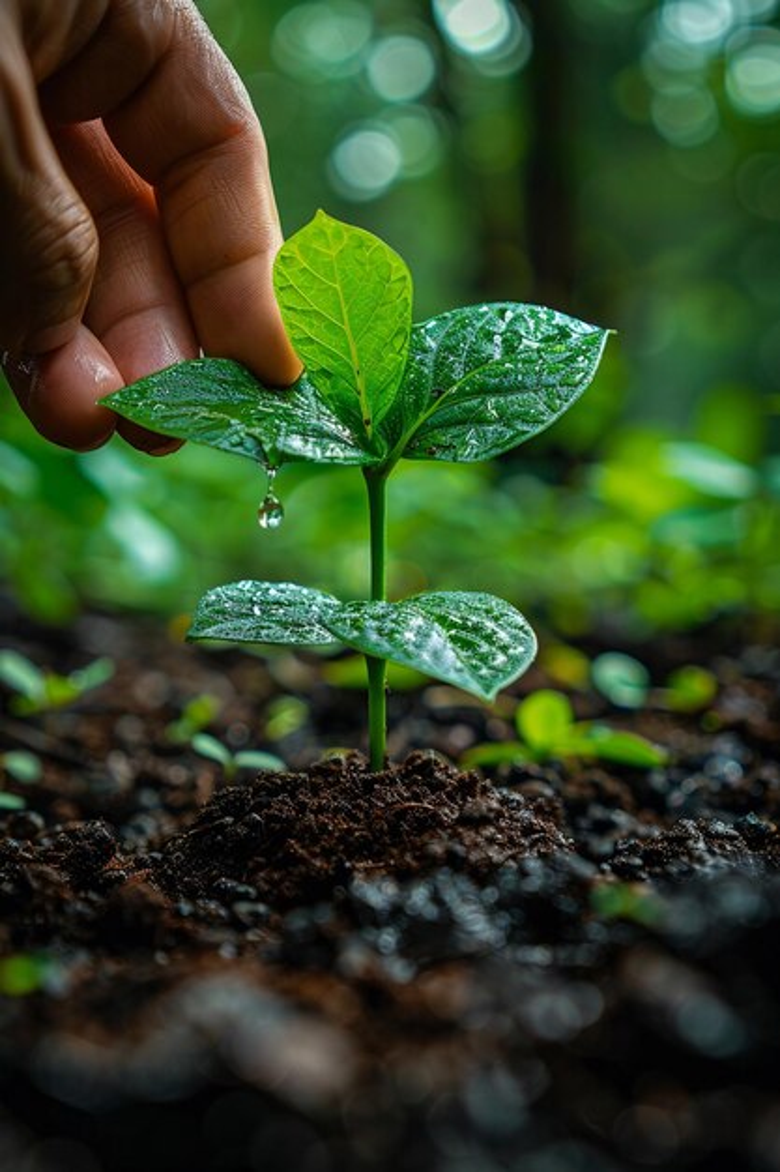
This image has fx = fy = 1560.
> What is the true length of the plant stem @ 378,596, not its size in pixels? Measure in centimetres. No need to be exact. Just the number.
7
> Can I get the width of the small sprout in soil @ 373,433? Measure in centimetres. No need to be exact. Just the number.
11
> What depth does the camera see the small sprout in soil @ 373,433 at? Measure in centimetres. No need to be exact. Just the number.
34
